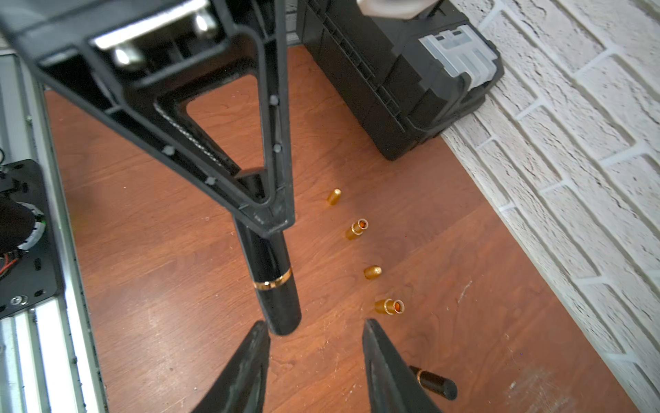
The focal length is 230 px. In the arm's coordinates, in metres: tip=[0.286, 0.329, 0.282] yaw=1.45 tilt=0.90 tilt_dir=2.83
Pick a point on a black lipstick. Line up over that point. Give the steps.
Black lipstick: pixel (275, 285)
Where the gripper would land: (275, 318)
Error right in the image: about -0.018 m
Error up in the image: about 0.019 m
Image right, in the arm's axes = (cos(yaw), sin(yaw)) = (cos(1.45), sin(1.45)) = (0.121, 0.993)
Image up, in the arm's axes = (-sin(yaw), cos(yaw)) = (-0.993, 0.121)
Move = error right * image right + error up * image up = -0.018 * (0.121, 0.993) + 0.019 * (-0.993, 0.121) = (-0.021, -0.016) m
New position = tip + move = (0.286, 0.329) + (-0.021, -0.016) = (0.265, 0.313) m
Length of the move = sqrt((-0.021)^2 + (-0.016)^2) = 0.026 m
Lined up to begin with (within 0.02 m)? 0.026 >= 0.02, so no
